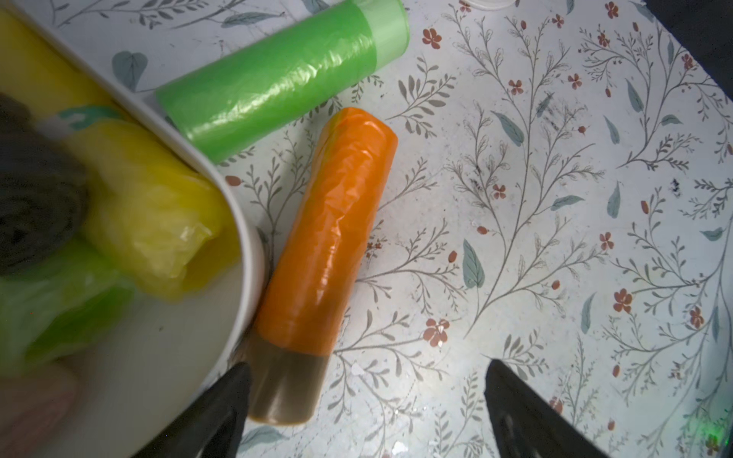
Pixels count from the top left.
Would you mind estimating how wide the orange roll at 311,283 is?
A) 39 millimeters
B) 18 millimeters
A)
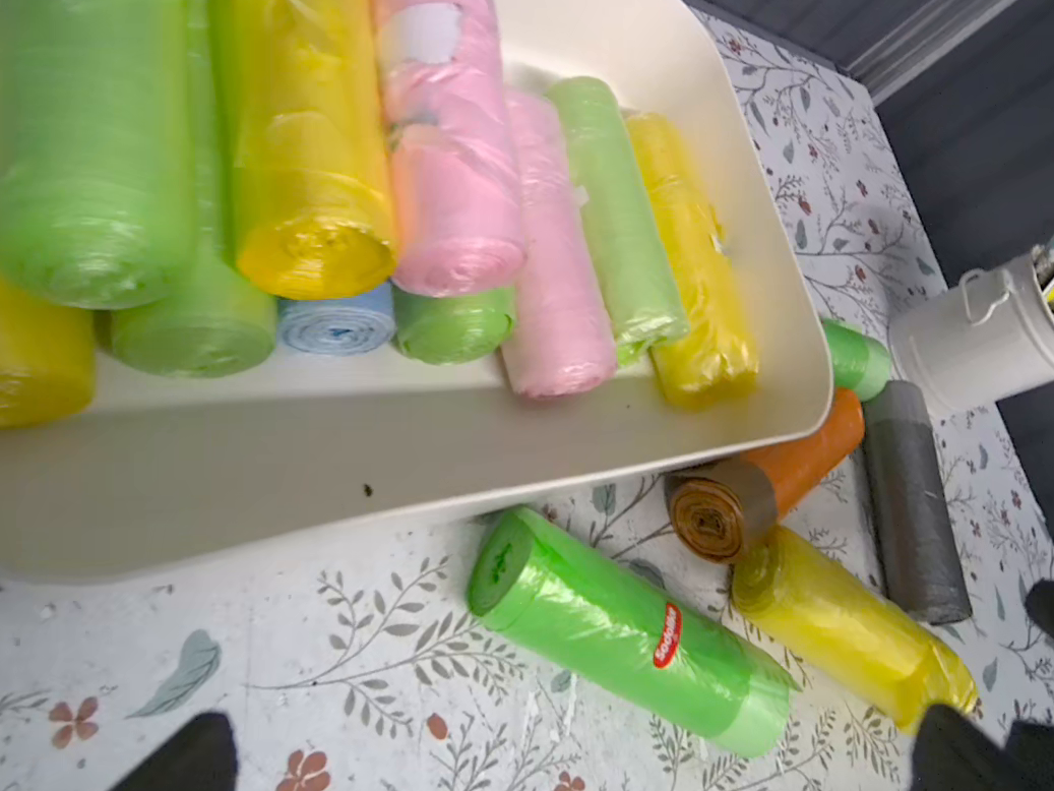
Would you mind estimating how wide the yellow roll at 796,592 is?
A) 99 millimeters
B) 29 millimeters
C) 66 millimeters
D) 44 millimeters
D)
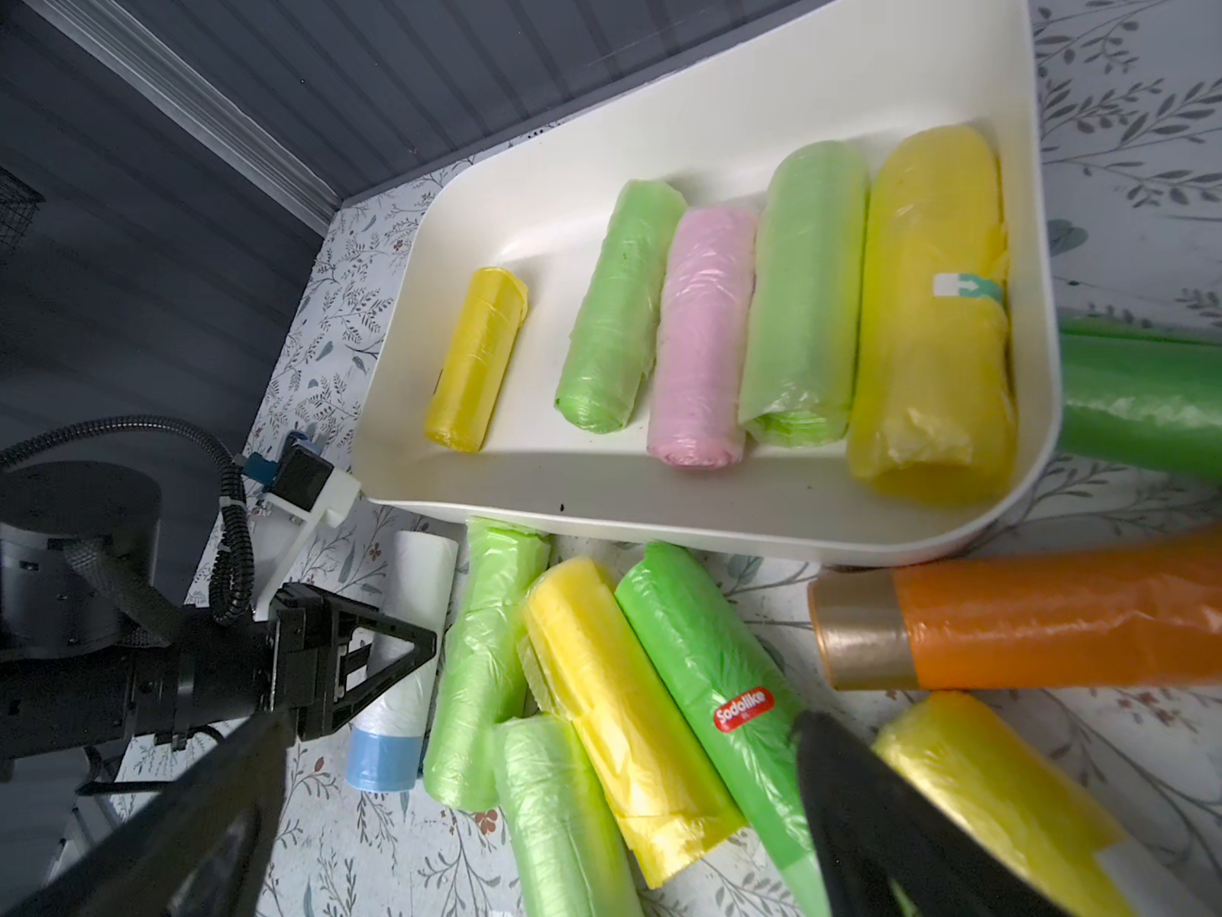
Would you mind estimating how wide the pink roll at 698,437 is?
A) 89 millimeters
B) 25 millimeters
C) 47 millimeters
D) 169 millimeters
C)
